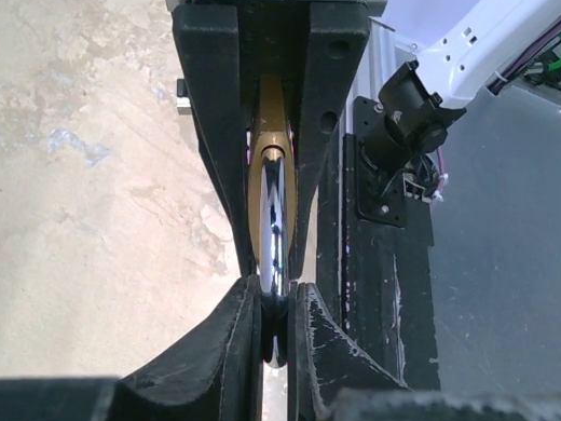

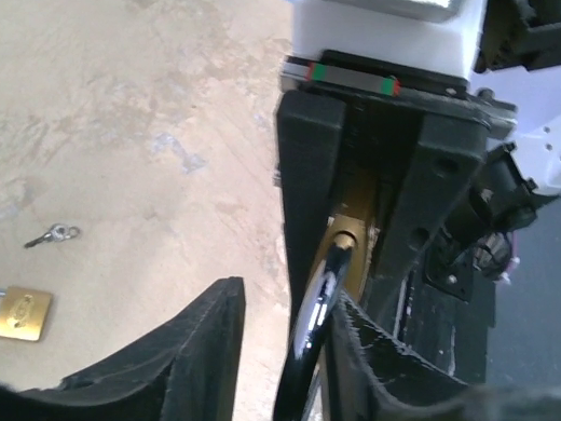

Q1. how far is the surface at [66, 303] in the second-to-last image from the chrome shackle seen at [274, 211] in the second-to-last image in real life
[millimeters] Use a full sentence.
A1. The distance from the chrome shackle seen at [274, 211] in the second-to-last image to the surface at [66, 303] in the second-to-last image is 314mm.

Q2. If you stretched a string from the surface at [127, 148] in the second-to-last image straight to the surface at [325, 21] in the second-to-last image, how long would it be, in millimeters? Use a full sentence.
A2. The surface at [127, 148] in the second-to-last image and the surface at [325, 21] in the second-to-last image sit about 376mm from each other.

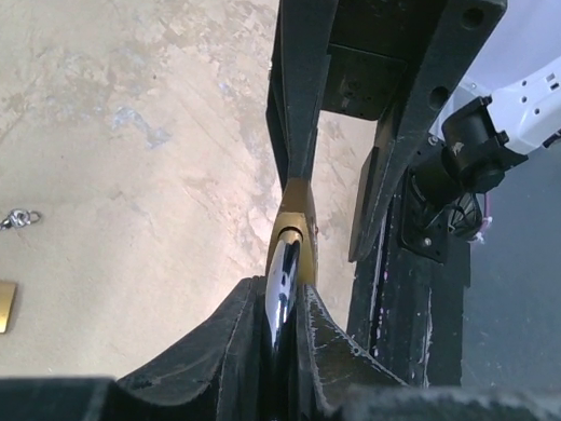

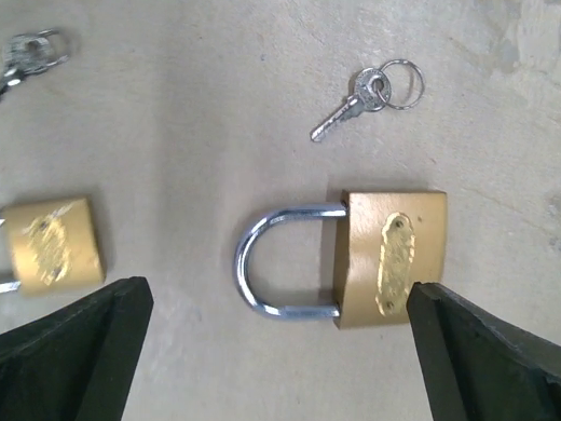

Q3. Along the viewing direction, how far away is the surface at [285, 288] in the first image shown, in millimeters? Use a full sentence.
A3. The surface at [285, 288] in the first image shown appears at a camera distance of 130mm.

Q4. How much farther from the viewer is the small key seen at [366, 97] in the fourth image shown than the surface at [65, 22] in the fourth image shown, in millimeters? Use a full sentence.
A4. How much farther the small key seen at [366, 97] in the fourth image shown is than the surface at [65, 22] in the fourth image shown from the camera: 31mm.

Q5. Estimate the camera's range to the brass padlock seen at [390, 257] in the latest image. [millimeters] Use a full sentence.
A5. The picture puts the brass padlock seen at [390, 257] in the latest image at a depth of 215mm.

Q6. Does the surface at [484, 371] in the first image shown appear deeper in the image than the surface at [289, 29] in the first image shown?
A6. yes

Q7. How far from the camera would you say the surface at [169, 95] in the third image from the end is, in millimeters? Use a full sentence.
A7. From the lens, the surface at [169, 95] in the third image from the end is about 521mm away.

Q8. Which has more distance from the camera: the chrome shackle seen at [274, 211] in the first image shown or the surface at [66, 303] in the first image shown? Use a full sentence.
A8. Of the surface at [66, 303] in the first image shown and the chrome shackle seen at [274, 211] in the first image shown, the more distant from the viewpoint is the surface at [66, 303] in the first image shown.

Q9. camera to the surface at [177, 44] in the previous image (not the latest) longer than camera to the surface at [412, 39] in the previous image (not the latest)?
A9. yes

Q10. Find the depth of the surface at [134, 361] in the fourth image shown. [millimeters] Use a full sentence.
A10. The surface at [134, 361] in the fourth image shown sits 137mm from the camera.

